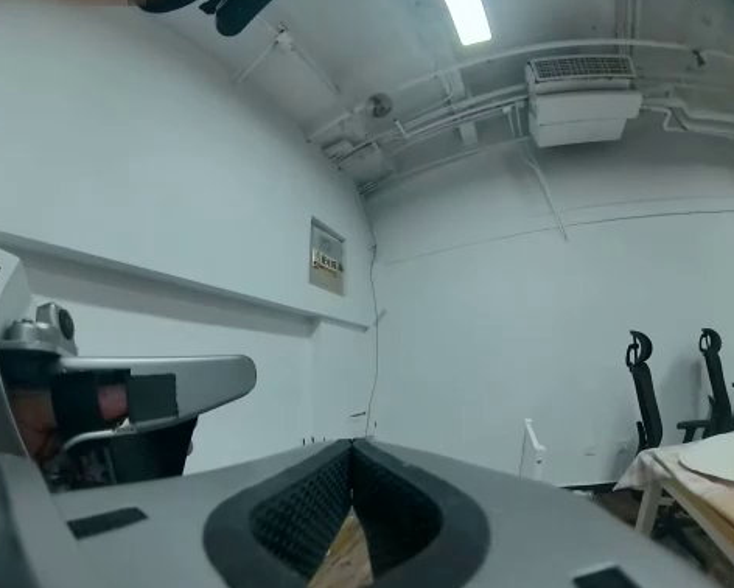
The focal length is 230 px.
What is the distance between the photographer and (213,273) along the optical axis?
931 millimetres

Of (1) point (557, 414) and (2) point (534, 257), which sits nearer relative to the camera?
(1) point (557, 414)

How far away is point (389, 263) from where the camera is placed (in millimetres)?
2200

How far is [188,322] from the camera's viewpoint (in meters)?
0.910

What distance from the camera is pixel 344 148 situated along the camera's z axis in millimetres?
1872

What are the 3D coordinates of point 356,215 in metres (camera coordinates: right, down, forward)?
(-0.090, -0.739, 2.195)

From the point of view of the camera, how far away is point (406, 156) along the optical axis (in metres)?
2.252

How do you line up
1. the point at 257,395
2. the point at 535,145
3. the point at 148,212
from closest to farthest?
the point at 148,212 < the point at 257,395 < the point at 535,145

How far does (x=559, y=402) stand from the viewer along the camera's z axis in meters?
1.278

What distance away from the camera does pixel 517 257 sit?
5.457ft

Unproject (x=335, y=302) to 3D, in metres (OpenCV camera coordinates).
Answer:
(-0.227, 0.059, 1.667)

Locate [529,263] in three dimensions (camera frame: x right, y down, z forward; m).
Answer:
(1.217, -0.256, 1.608)

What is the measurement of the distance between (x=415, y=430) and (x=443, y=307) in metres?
1.033

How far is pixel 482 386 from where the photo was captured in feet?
5.134

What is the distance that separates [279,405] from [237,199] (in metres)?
1.169

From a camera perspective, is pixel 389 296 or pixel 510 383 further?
pixel 389 296

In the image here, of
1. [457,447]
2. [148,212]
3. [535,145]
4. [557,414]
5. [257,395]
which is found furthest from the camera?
[535,145]

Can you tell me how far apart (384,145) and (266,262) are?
4.902 ft

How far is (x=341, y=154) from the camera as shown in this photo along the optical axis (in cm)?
194.1

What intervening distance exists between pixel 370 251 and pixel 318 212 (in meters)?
0.753

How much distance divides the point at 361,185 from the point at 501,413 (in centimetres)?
235.6

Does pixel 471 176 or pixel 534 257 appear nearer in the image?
pixel 534 257

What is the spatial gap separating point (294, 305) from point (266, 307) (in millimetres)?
168
